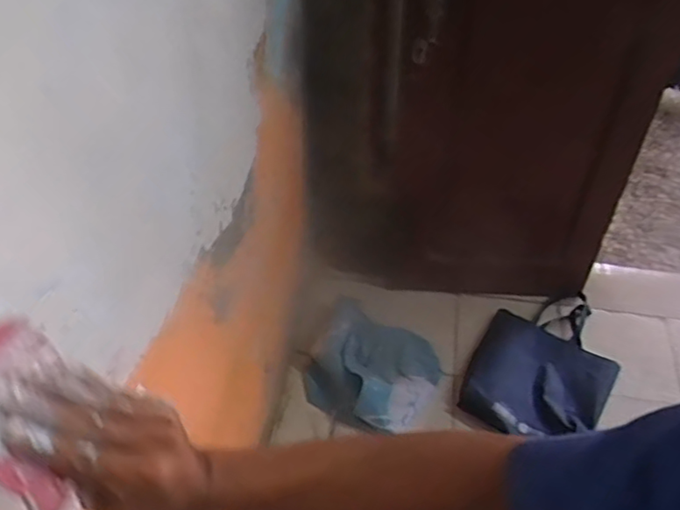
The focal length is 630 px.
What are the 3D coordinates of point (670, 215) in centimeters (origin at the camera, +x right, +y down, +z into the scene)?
(128.0, -15.4, 242.6)

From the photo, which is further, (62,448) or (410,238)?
(410,238)

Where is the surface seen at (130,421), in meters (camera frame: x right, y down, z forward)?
(-0.132, 0.105, 0.395)

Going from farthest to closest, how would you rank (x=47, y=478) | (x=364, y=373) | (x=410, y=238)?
(x=410, y=238) > (x=364, y=373) > (x=47, y=478)

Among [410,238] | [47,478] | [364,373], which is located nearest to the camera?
[47,478]

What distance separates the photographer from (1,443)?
35.5 cm

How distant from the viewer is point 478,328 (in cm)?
181.6

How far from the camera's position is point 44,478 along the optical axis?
1.192 ft

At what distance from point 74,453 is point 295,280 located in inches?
54.39

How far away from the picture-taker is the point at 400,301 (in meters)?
1.93

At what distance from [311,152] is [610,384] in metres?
1.04

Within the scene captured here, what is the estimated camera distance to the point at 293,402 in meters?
1.64

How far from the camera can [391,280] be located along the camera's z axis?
2.01m

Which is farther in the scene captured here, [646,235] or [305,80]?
[646,235]

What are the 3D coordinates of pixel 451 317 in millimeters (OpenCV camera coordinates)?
(331, 186, 1858)

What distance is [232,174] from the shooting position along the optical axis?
1.01 meters

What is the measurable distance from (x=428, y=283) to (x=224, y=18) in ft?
4.15

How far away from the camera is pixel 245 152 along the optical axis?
106.5 cm

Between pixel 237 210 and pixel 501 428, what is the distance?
95.4cm

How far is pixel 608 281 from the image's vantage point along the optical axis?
1.98 meters

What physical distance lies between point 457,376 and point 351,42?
2.981ft

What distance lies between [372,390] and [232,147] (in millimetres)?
832

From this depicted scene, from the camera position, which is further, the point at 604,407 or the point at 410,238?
the point at 410,238
